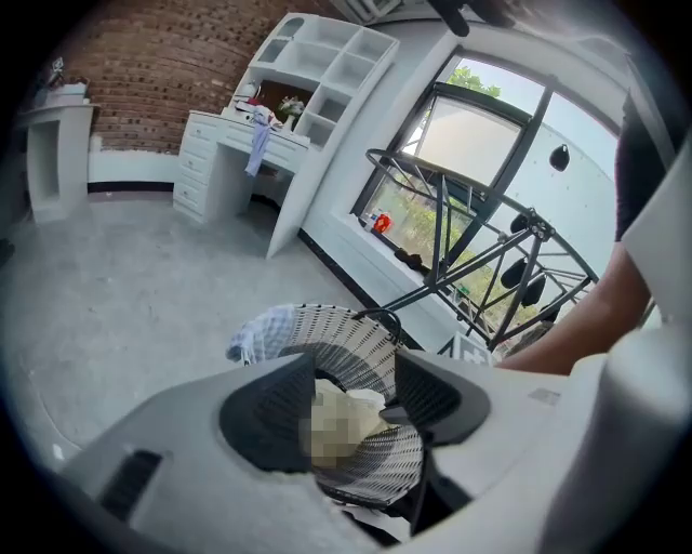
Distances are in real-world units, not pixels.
distance between the spot at x=424, y=343 and the spot at x=391, y=342:
28.7 inches
range to the spot at x=424, y=343:
38.3 inches
true distance the spot at x=261, y=188 to the spot at x=403, y=334:
81.7 inches
more distant: the spot at x=407, y=312 or the spot at x=384, y=232:
The spot at x=384, y=232
